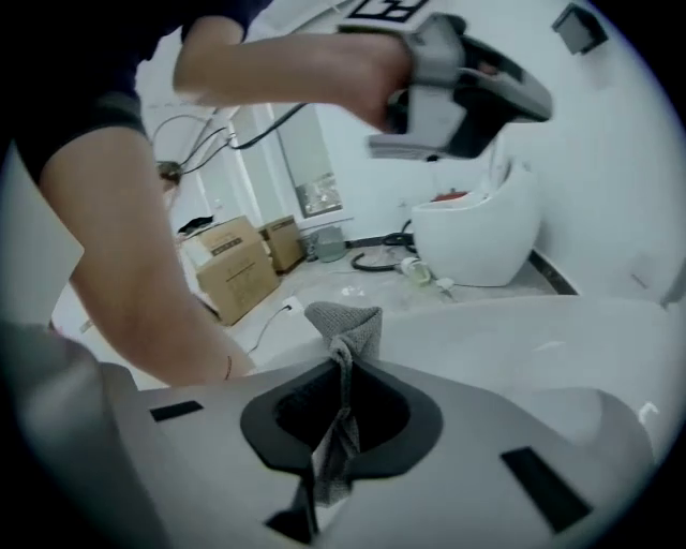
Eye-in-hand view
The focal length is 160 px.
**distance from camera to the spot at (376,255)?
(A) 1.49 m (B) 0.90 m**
(A) 1.49 m

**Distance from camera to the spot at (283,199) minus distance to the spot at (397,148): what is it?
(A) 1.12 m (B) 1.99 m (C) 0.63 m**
(B) 1.99 m

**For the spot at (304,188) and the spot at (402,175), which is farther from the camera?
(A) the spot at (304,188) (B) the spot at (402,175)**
(A) the spot at (304,188)

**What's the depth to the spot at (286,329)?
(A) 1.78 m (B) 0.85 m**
(B) 0.85 m

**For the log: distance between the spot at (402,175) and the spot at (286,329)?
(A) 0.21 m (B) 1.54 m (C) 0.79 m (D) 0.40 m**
(B) 1.54 m

